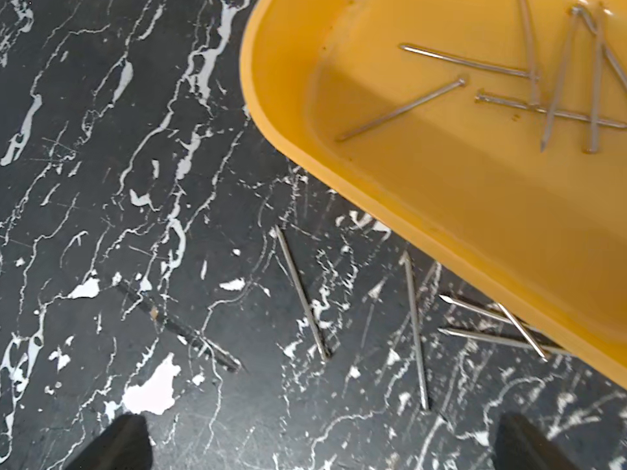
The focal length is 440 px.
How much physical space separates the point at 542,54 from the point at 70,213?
30.0 cm

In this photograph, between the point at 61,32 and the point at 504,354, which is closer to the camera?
the point at 504,354

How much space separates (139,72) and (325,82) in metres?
0.13

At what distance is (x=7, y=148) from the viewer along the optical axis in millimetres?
310

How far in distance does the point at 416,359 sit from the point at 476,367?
0.03 metres

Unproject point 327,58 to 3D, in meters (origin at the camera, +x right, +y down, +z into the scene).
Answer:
(0.008, -0.097, 0.247)

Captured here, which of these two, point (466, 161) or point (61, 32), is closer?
point (466, 161)

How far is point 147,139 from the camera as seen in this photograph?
282 millimetres

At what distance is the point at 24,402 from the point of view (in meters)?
0.29

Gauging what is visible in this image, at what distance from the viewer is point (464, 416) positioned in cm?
22.4

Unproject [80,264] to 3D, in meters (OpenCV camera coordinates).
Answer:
(-0.149, 0.016, 0.287)

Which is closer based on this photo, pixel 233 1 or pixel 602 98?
pixel 602 98

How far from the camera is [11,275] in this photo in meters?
0.30

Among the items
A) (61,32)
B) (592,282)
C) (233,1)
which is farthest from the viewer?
(61,32)

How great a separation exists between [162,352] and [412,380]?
0.14 meters

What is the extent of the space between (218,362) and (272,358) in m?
0.03

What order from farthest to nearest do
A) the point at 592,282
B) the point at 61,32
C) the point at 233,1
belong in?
the point at 61,32 → the point at 233,1 → the point at 592,282

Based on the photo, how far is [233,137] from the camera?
267 mm

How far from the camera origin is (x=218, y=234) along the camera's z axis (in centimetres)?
26.5

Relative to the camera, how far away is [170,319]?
26.8 centimetres

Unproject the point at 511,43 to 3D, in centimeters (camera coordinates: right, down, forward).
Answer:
(10.7, -9.7, 22.4)

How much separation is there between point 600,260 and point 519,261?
36mm

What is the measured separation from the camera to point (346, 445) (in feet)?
0.78
